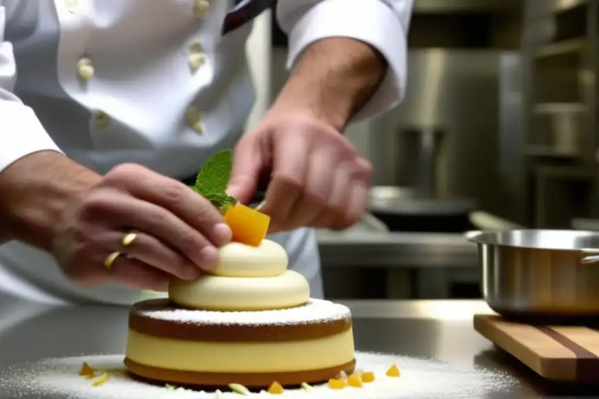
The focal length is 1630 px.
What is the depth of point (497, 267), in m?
1.329
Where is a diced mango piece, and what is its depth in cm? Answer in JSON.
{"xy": [246, 224], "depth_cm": 123.6}
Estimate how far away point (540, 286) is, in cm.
129.1
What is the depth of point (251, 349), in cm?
115.6
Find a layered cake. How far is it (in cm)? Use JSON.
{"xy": [241, 327], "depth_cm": 115.6}
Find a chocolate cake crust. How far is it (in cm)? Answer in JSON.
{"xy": [238, 322], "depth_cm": 115.8}
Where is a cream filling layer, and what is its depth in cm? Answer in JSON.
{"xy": [242, 354], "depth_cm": 115.4}
